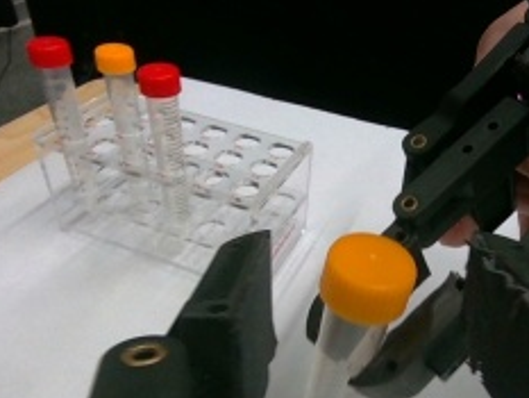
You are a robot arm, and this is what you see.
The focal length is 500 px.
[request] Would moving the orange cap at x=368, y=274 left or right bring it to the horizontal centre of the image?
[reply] left
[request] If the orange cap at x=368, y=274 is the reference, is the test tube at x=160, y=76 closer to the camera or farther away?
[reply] farther
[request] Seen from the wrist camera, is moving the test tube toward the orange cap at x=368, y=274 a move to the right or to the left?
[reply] right
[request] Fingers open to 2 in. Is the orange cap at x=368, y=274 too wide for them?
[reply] no
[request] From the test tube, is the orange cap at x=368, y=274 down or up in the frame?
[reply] down
